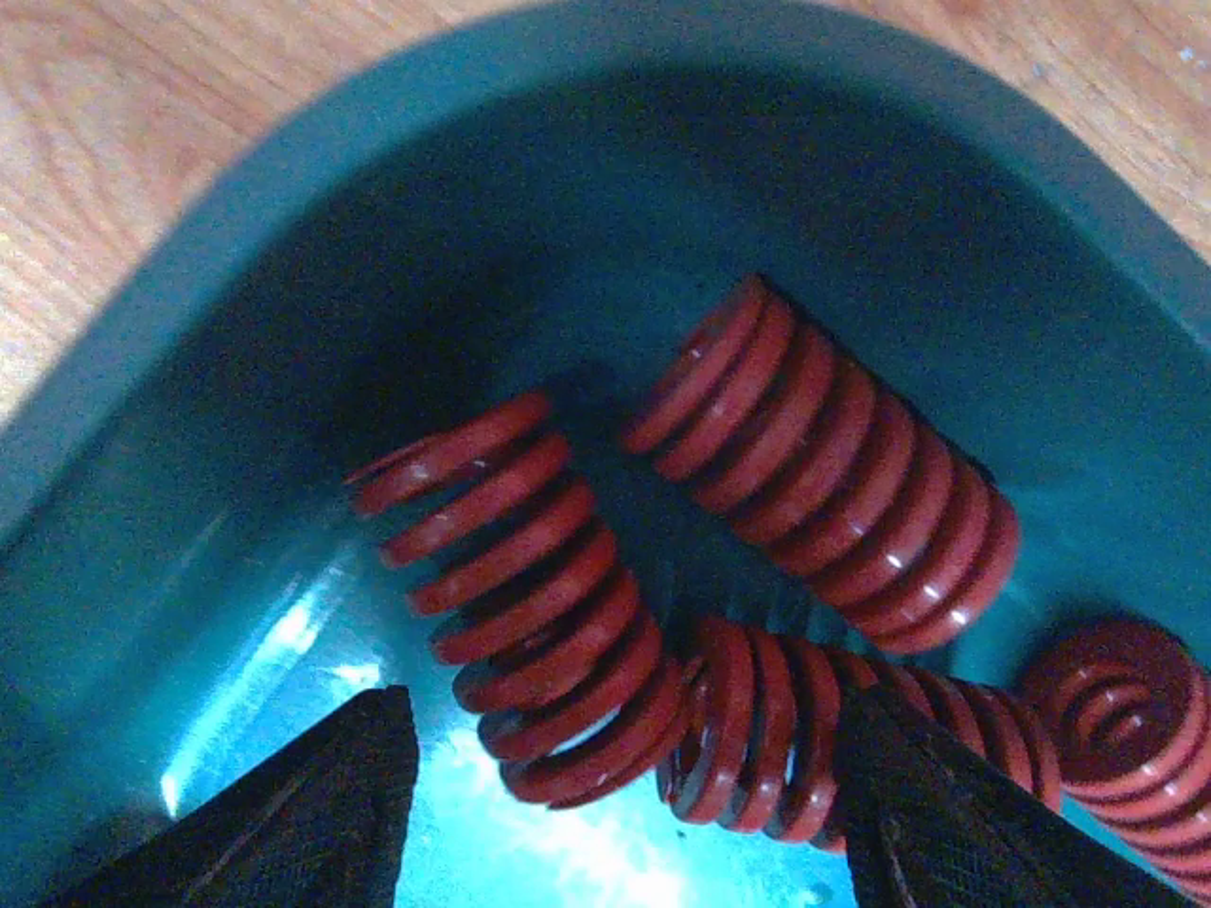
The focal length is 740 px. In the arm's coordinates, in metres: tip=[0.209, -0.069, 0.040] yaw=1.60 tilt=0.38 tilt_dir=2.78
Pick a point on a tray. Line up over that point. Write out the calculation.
Tray: pixel (178, 330)
Going straight down, the gripper lands at: (623, 722)
Gap right in the image: about -0.036 m
Gap up in the image: about 0.047 m
Image right, in the arm's axes = (cos(yaw), sin(yaw)) = (cos(1.60), sin(1.60)) = (-0.029, 1.000)
Image up, in the arm's axes = (-sin(yaw), cos(yaw)) = (-1.000, -0.029)
Move = gap right * image right + gap up * image up = -0.036 * (-0.029, 1.000) + 0.047 * (-1.000, -0.029) = (-0.046, -0.037) m
New position = tip + move = (0.209, -0.069) + (-0.046, -0.037) = (0.163, -0.106) m
Length of the move = sqrt((-0.046)^2 + (-0.037)^2) = 0.059 m
Already lined up (within 0.02 m)? 0.059 >= 0.02, so no
